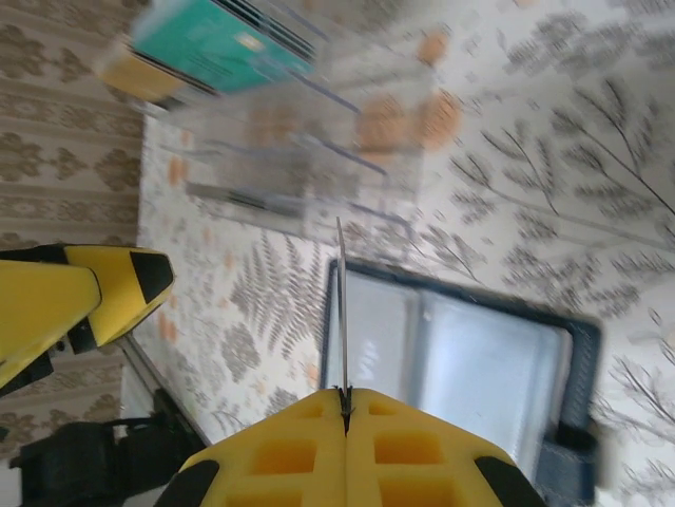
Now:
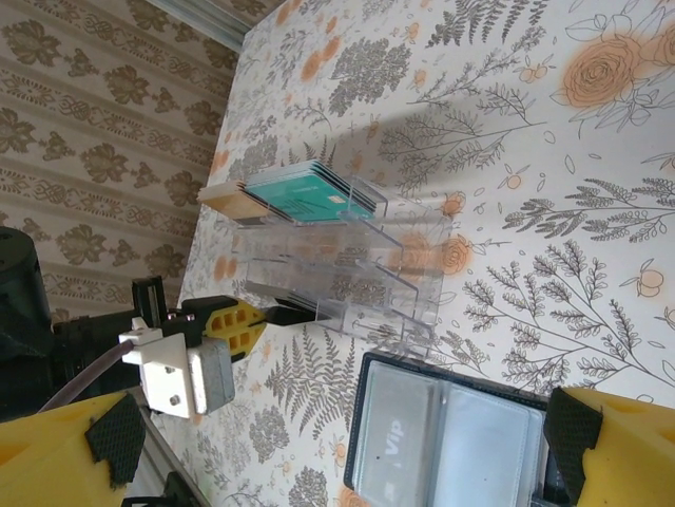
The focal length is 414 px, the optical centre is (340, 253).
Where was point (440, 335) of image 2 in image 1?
[420, 232]
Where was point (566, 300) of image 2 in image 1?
[600, 170]
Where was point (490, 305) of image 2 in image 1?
[487, 187]
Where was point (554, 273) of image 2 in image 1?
[583, 131]
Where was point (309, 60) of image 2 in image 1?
out of view
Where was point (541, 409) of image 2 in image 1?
[557, 326]
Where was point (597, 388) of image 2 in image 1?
[642, 299]
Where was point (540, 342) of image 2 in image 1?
[558, 235]
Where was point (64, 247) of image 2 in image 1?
out of view
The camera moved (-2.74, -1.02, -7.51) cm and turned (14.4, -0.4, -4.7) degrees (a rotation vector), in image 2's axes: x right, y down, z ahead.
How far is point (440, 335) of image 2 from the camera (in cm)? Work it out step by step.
Match in image 1: (420, 232)
Lens distortion: small
With the camera's turn undone = (420, 232) rotated by (-14.4, 0.4, 4.7) degrees = (422, 344)
Shift in x = 422 - 440 = -18 px
Pixels from centre = 422 - 340 = 82 px
Depth = (focal length × move right - pixels from centre × move ahead) / shift = (414 × (-2.74) - 82 × (-7.51)) / (-18) = (-1134.36 - (-615.82)) / (-18) = -518.54 / (-18) = 28.8 cm
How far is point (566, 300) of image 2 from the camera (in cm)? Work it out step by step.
Match in image 1: (600, 170)
Lens distortion: small
With the camera's turn undone = (600, 170) rotated by (-14.4, 0.4, 4.7) degrees = (603, 296)
Shift in x = 603 - 566 = 37 px
Pixels from centre = 603 - 340 = 263 px
Depth = (focal length × move right - pixels from centre × move ahead) / shift = (414 × (-2.74) - 263 × (-7.51)) / 37 = (-1134.36 - (-1975.13)) / 37 = 840.77 / 37 = 22.7 cm
